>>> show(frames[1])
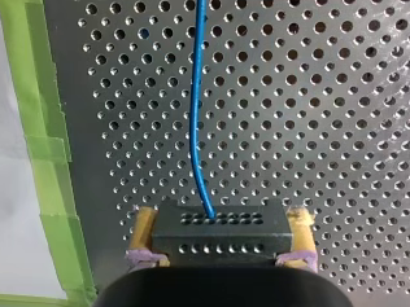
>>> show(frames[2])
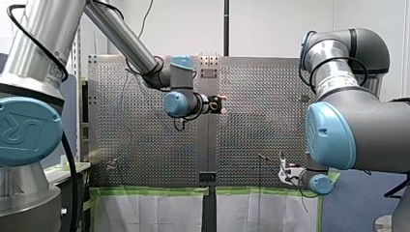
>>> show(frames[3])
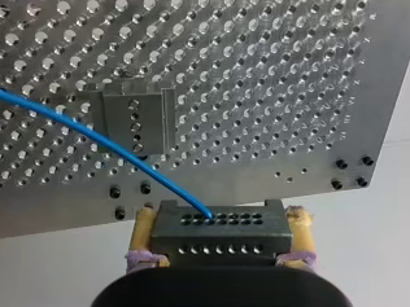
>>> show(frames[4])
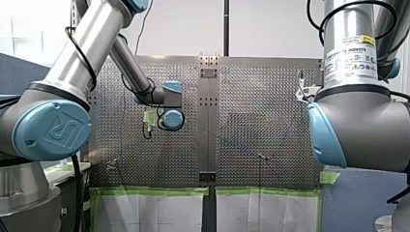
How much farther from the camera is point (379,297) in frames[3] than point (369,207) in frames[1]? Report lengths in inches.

10.8

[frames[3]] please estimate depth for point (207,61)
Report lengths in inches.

12.9

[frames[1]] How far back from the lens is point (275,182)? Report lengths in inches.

14.0

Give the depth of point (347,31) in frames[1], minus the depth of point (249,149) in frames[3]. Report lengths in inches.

-4.0

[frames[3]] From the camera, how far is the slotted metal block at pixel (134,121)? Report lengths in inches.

12.7

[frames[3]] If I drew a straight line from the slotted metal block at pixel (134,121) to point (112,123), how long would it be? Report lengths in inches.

0.7

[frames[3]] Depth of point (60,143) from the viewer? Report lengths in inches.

13.6

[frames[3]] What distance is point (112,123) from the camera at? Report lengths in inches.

12.7

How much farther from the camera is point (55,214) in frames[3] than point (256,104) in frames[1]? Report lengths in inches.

2.7

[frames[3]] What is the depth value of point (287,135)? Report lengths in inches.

15.3

